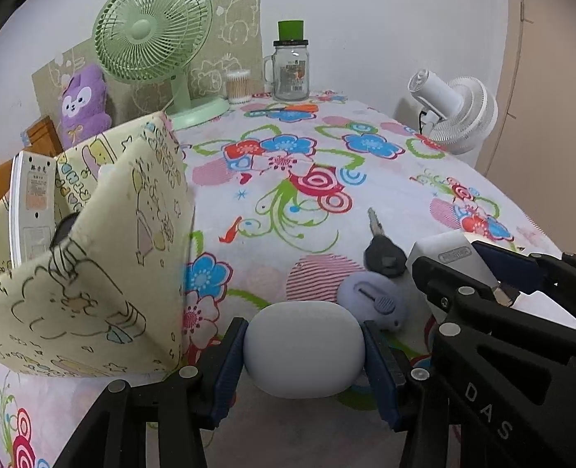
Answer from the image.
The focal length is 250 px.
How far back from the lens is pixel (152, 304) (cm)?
9.8 centimeters

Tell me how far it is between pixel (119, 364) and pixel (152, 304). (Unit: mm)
40 millimeters

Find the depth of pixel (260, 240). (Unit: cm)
19.0 centimeters

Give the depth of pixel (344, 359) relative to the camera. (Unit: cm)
9.2 centimeters

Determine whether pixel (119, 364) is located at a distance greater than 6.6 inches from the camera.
no

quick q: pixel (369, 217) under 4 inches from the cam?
no

